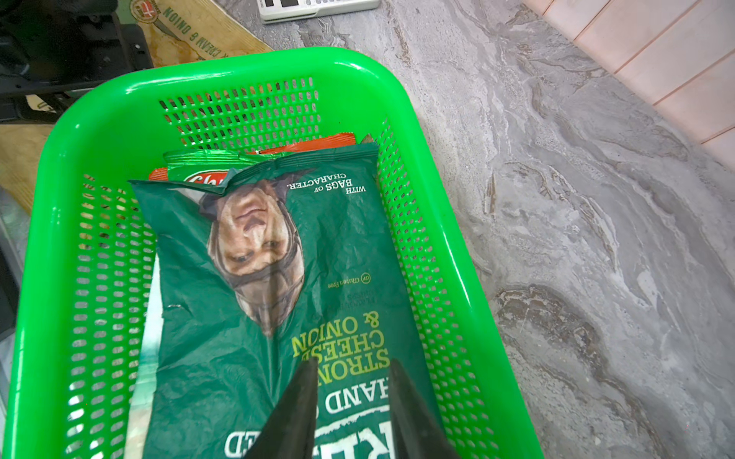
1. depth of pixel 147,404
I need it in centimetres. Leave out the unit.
16.3
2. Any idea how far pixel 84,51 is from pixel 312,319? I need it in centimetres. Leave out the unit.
25.5
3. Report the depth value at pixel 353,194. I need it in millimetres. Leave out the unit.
215
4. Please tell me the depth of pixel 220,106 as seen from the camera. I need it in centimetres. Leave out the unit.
22.3
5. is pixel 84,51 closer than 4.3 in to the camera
no
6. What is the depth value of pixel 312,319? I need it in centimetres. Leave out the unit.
18.1
